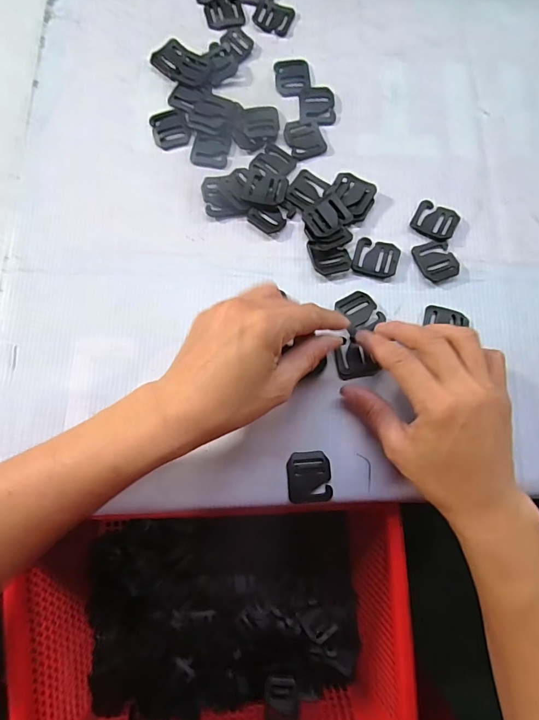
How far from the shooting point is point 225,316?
0.235 meters

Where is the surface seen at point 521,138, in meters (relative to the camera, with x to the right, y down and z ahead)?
(0.219, -0.193, 0.360)

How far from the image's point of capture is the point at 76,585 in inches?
14.42

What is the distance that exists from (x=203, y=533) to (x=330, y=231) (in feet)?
0.969

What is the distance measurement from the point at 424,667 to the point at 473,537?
30.8 centimetres

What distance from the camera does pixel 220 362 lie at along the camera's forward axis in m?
0.226

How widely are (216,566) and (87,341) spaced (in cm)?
23.7

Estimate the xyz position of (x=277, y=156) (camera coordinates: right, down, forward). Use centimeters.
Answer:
(0.7, -17.1, 35.1)

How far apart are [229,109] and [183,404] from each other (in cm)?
27.0

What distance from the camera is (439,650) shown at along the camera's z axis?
43.2 centimetres

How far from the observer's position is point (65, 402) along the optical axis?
11.86 inches

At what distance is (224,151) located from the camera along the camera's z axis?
35.4 centimetres

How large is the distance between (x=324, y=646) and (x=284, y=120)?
0.474 m

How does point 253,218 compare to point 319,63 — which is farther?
point 319,63

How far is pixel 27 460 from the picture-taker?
0.225m

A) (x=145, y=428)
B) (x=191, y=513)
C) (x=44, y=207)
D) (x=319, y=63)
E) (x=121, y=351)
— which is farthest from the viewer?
(x=319, y=63)

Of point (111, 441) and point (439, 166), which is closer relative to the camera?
point (111, 441)

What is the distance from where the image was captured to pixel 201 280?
32.9 centimetres

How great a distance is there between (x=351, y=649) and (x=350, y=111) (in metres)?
0.490

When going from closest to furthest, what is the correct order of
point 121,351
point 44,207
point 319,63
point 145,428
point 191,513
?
point 145,428, point 191,513, point 121,351, point 44,207, point 319,63

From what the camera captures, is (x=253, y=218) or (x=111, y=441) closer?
(x=111, y=441)

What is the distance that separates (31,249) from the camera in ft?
1.097

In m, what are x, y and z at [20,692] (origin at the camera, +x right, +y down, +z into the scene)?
(-0.185, 0.248, 0.296)
